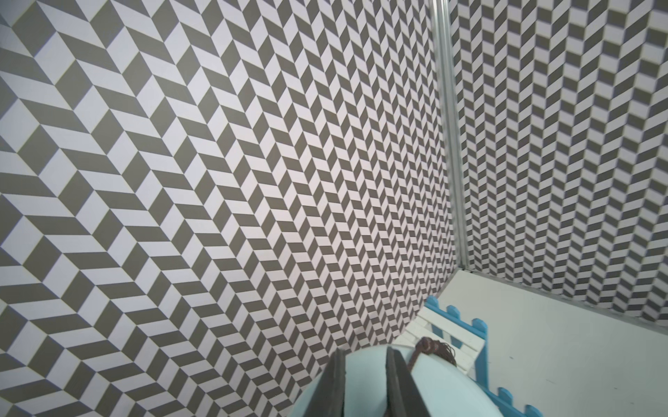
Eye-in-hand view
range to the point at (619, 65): 419 mm
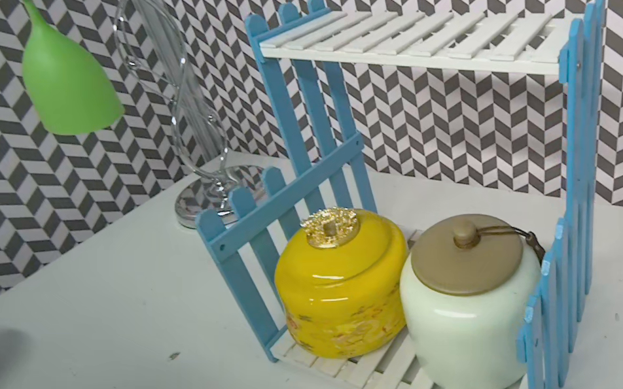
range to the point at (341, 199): 560 mm
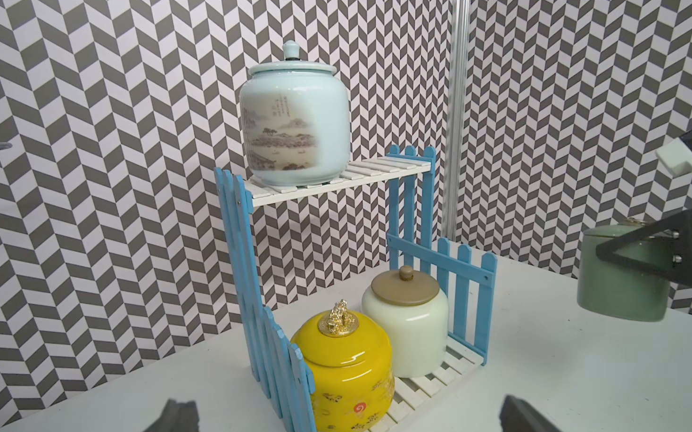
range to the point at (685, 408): 400 mm
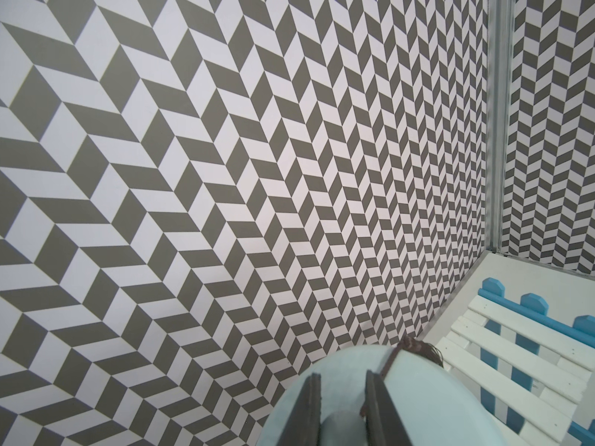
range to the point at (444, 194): 483 mm
